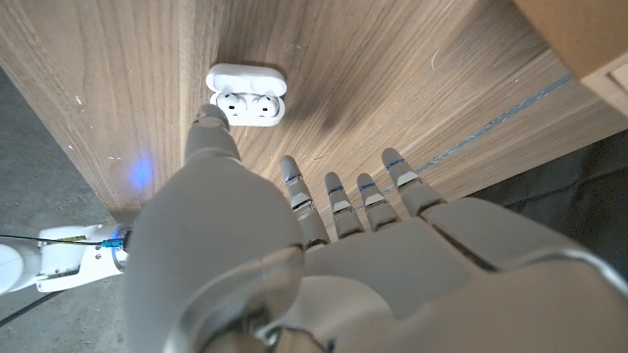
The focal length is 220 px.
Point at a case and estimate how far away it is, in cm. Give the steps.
Pixel: (246, 94)
Endpoints: (213, 94), (282, 96)
Apparent span = √((282 − 213)² + (96 − 94)²) = 69 px
True span ≈ 5.4 cm
Depth = focal length × true span / apparent span = 220 × 5.4 / 69 = 17.2 cm
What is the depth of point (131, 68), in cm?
16.2
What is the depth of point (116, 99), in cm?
18.3
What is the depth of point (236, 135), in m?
0.243
